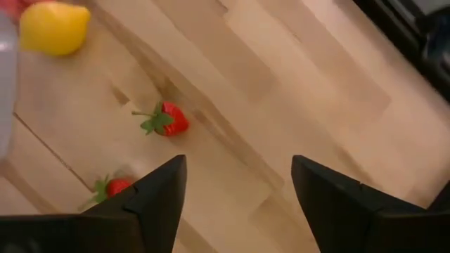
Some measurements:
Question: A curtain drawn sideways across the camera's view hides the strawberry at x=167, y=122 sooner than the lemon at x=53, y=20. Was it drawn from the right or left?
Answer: right

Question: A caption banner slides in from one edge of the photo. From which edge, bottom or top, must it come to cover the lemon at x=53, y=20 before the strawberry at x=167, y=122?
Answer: top

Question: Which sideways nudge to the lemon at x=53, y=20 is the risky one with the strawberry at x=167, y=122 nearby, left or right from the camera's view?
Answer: right

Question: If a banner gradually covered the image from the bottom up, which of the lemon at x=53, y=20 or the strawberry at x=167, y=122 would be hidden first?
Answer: the strawberry

